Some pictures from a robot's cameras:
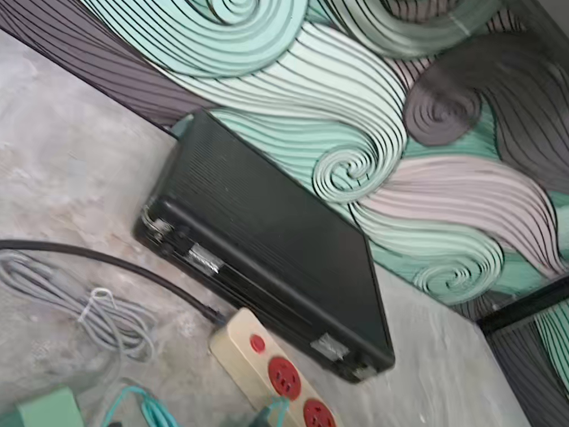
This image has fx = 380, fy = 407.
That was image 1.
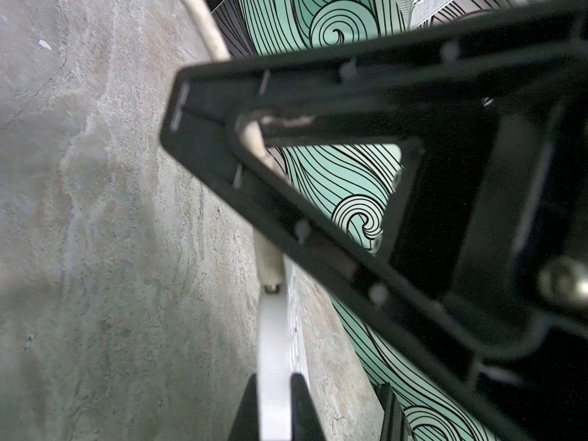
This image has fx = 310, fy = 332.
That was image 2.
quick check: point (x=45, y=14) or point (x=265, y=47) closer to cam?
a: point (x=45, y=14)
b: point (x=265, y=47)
a
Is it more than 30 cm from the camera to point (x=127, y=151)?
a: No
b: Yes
a
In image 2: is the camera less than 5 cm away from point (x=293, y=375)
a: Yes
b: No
b
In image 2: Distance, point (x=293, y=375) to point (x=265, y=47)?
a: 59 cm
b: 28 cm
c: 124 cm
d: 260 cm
a
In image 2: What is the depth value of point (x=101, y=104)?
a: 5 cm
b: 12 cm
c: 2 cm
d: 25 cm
d
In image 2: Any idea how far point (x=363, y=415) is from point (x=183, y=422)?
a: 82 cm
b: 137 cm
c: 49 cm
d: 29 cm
d
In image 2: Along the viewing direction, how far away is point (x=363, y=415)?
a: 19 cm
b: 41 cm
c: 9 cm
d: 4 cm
b
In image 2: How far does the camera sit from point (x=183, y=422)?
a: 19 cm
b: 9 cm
a
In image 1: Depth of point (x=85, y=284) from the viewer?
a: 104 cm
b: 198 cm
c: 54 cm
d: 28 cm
d
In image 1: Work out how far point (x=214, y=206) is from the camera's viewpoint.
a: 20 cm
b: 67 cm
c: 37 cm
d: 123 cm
c
